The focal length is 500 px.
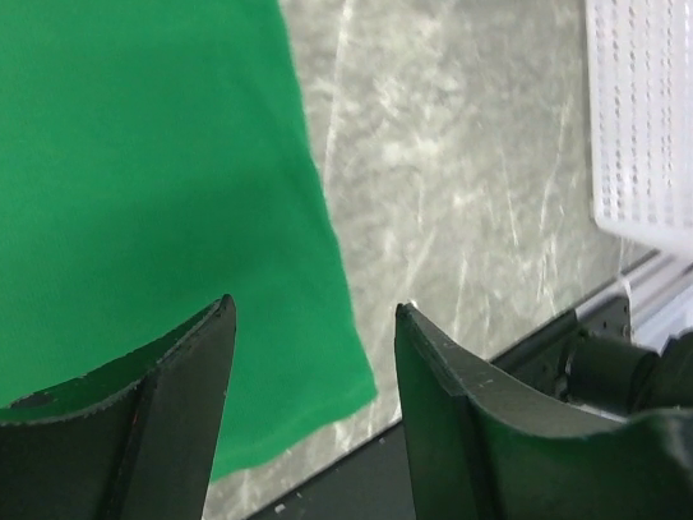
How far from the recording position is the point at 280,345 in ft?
0.896

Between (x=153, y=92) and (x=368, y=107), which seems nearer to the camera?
(x=153, y=92)

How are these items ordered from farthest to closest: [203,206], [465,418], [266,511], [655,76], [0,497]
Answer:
[655,76] → [266,511] → [203,206] → [465,418] → [0,497]

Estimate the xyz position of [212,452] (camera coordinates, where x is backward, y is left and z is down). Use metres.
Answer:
(-0.126, 0.034, 0.049)

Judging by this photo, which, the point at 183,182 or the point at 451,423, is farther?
the point at 183,182

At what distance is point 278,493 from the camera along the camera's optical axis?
0.945ft

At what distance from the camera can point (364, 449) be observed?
12.71 inches

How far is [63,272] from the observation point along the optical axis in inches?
7.98

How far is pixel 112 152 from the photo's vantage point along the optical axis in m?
0.210

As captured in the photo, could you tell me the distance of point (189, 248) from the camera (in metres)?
0.236

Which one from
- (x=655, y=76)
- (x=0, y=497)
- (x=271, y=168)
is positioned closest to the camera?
(x=0, y=497)

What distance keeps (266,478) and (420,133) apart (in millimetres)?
229

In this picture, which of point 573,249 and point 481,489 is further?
point 573,249

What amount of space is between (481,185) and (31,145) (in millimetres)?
282

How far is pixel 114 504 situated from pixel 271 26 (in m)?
0.235

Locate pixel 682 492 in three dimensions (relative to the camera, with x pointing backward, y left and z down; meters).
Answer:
(-0.033, -0.022, 0.015)

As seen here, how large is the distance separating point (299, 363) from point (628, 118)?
0.323m

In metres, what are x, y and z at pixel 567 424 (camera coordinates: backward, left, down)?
(-0.066, -0.029, 0.021)

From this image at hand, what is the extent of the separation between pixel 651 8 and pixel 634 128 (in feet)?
0.280

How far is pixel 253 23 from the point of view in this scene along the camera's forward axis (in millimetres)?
243

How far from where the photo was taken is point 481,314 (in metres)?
0.381

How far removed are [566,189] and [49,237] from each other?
0.389m

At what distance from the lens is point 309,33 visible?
266mm
